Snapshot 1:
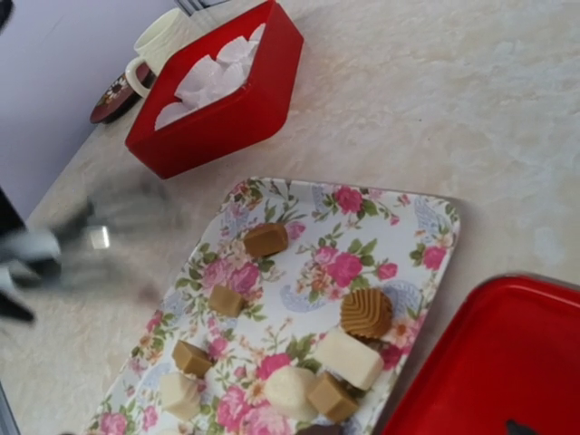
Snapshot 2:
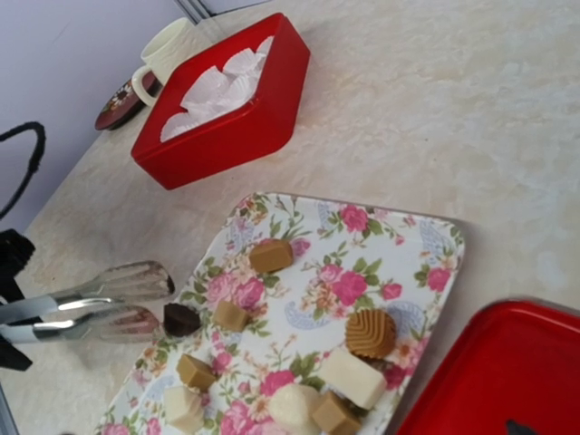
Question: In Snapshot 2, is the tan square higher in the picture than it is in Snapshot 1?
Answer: No

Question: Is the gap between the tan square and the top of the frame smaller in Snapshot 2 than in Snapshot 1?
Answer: No

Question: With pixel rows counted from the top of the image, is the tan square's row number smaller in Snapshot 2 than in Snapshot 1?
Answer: No

